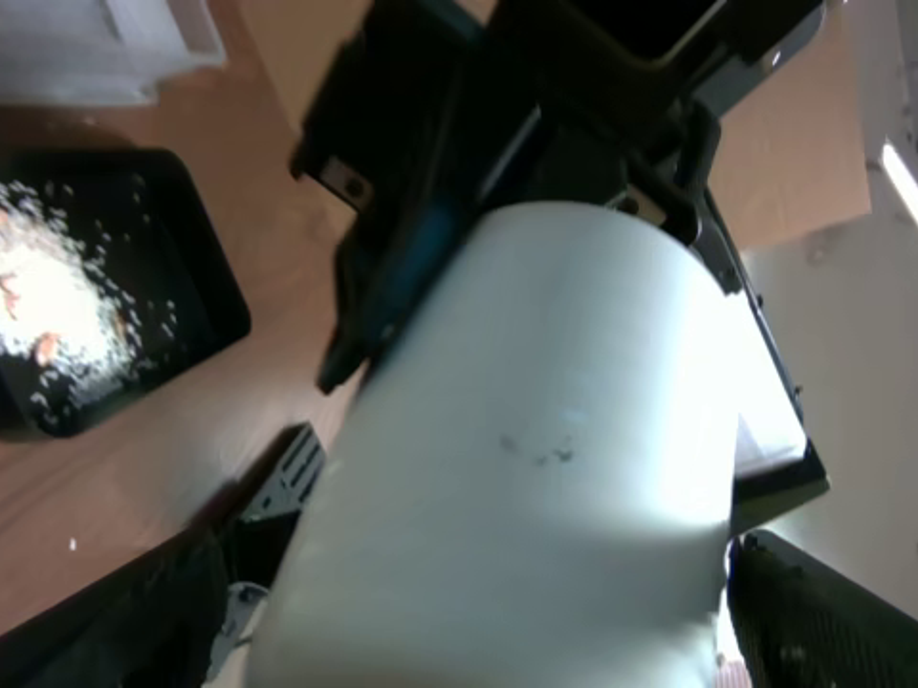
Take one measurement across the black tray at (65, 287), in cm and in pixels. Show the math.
True span ~ 20.2 cm
Opposite edges: (0, 150), (140, 396)
Span in the image = sqrt((140 - 0)**2 + (396 - 150)**2) = 283 px
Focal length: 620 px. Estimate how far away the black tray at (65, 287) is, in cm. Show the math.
Depth = focal length * true span / span in the image = 620 * 20.2 / 283 = 44.3 cm
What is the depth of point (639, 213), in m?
0.16
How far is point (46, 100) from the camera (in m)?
0.49
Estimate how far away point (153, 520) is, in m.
0.48
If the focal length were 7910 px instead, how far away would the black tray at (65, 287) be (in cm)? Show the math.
Depth = focal length * true span / span in the image = 7910 * 20.2 / 283 = 564.6 cm
